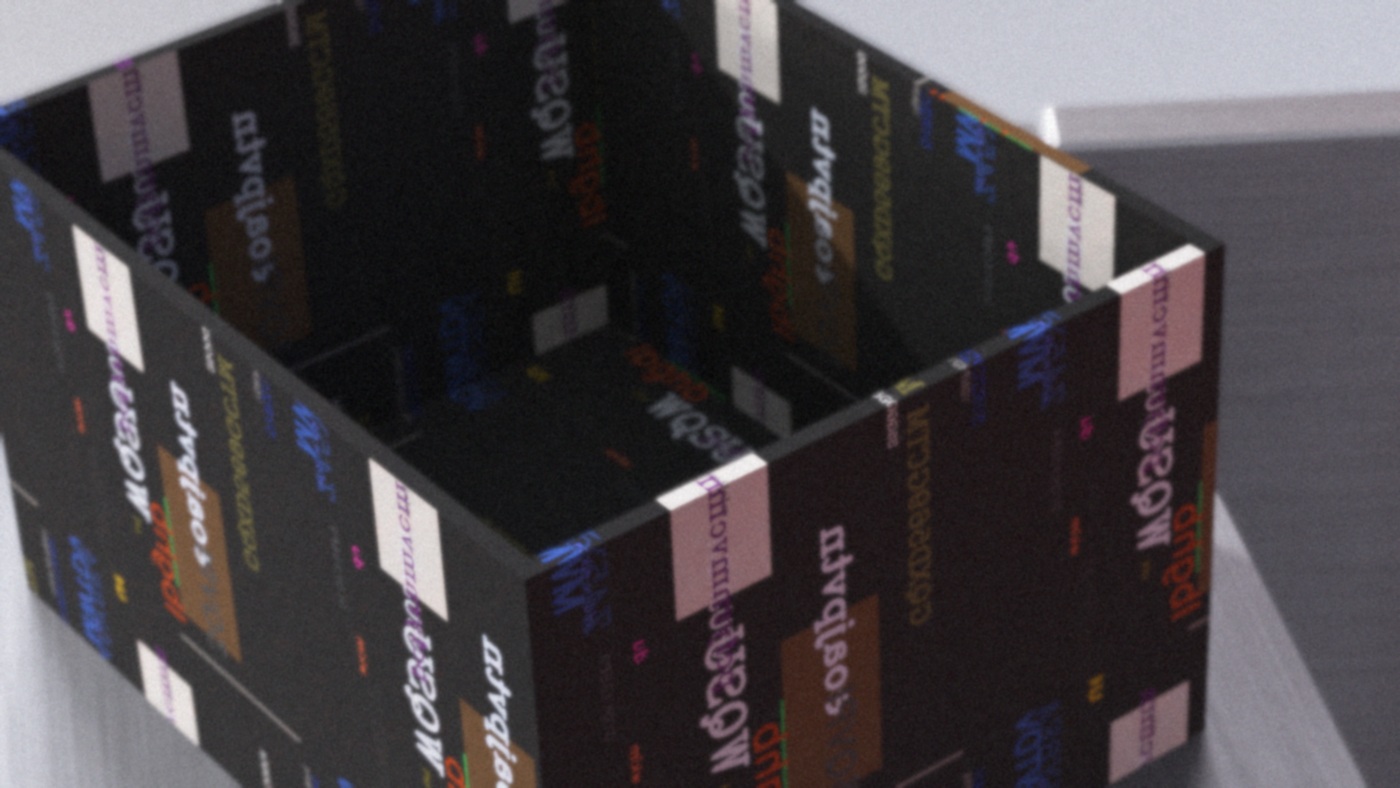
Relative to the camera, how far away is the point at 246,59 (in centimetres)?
51.4

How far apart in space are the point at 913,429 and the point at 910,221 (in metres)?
0.07

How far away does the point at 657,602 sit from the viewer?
16.52 inches

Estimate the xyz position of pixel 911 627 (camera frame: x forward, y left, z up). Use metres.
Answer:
(0.449, -0.025, -0.028)

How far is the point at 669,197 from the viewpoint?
0.55 meters

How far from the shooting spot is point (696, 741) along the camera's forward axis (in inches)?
17.08

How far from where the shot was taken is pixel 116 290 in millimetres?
466

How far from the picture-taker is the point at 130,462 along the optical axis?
0.48m

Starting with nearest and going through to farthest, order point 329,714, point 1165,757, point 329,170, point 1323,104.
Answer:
point 329,714
point 1165,757
point 329,170
point 1323,104

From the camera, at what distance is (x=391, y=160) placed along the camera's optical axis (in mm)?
538

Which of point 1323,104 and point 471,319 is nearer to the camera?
point 471,319

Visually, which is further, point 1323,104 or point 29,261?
point 1323,104

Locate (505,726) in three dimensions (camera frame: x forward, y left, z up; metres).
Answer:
(0.423, 0.022, -0.037)

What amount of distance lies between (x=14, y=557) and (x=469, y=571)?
0.471 feet

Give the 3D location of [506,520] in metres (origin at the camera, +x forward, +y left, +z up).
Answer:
(0.537, 0.027, -0.018)

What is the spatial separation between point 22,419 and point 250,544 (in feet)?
0.20

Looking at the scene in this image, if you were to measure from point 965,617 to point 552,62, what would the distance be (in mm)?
131

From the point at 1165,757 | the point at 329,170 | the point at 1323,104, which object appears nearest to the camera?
the point at 1165,757

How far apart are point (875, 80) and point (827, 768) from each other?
9.7 cm

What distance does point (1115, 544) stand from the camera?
0.47 metres

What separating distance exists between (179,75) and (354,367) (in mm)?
60

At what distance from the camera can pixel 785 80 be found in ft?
1.69

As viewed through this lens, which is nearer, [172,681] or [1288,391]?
[172,681]
